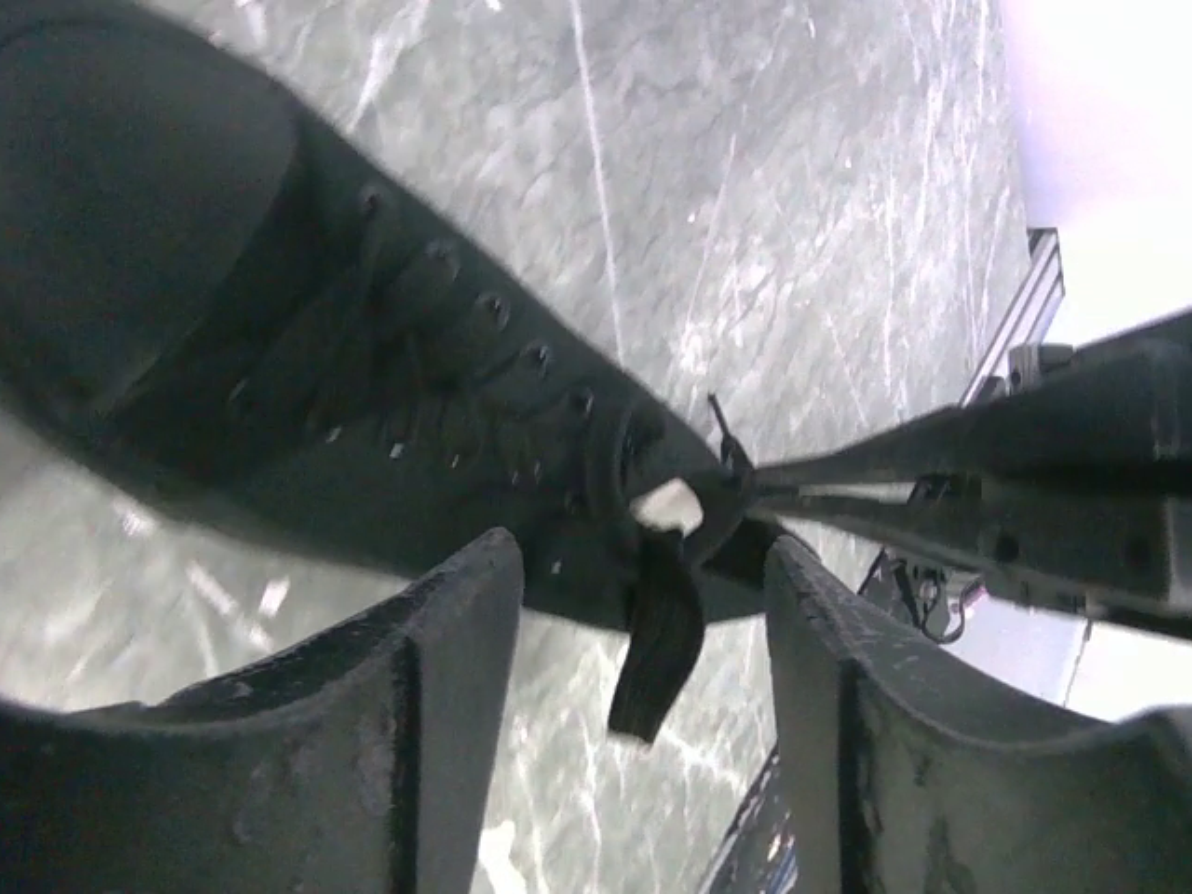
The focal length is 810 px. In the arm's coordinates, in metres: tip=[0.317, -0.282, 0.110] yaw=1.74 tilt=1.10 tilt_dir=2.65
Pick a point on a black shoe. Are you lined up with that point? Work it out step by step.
Black shoe: pixel (196, 289)
Where the gripper would land if it went straight down: (427, 503)
Error right in the image ≈ -0.051 m
Error up in the image ≈ 0.046 m
Image right, in the arm's axes = (cos(yaw), sin(yaw)) = (cos(1.74), sin(1.74)) = (-0.168, 0.986)
Image up, in the arm's axes = (-sin(yaw), cos(yaw)) = (-0.986, -0.168)
Move = error right × image right + error up × image up = -0.051 × (-0.168, 0.986) + 0.046 × (-0.986, -0.168) = (-0.037, -0.058) m
New position = tip + move = (0.317, -0.282) + (-0.037, -0.058) = (0.280, -0.340) m
Length of the move = √((-0.037)² + (-0.058)²) = 0.069 m
Lined up (within 0.02 m)? 0.069 ≥ 0.02, so no
